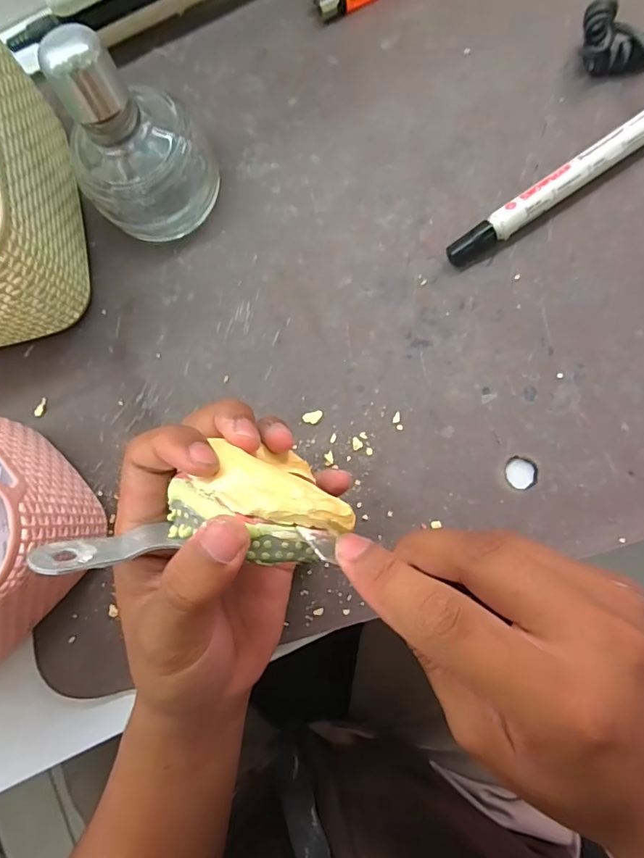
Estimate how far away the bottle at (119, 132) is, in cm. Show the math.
Opposite edges: (38, 45), (208, 216)
Actual size ≈ 12.9 cm
Size in pixels = √((208 - 38)² + (216 - 45)²) = 241 px
Focal length ≈ 480 px
Distance from the camera = focal length × actual size / size in pixels = 480 × 12.9 / 241 = 25.7 cm
